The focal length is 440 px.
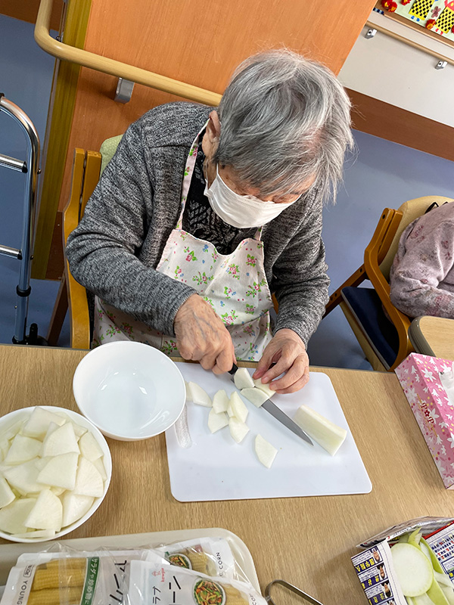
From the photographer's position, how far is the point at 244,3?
4.77 feet

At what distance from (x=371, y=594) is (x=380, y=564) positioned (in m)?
0.05

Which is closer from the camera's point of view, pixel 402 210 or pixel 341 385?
pixel 341 385

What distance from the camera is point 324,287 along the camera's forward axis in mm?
1283

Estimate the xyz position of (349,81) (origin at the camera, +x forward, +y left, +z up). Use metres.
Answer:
(4.05, -1.14, 2.06)

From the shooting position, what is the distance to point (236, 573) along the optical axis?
0.61 metres

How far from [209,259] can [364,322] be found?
3.17 feet

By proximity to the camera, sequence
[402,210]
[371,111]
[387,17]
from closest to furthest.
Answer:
[402,210] → [387,17] → [371,111]

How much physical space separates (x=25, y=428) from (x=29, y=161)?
69 cm

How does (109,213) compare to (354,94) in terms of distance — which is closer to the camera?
(109,213)

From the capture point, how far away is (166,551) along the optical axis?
0.60 m

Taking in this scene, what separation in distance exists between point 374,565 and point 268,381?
0.39 m

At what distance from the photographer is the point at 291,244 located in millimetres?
1215

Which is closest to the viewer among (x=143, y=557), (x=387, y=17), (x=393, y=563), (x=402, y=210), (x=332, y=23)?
(x=143, y=557)

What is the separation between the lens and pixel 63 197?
70.3 inches

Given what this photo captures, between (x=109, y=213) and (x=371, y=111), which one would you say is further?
(x=371, y=111)

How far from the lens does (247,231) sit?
1.12 m

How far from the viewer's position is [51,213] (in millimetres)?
1818

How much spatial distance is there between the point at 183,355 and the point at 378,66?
4.08 m

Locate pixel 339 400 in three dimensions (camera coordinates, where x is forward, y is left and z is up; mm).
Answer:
(1023, -264, -230)

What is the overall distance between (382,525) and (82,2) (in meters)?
1.61

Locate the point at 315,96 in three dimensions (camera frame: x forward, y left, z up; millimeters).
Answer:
(767, -157, 363)

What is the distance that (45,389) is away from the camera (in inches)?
30.9
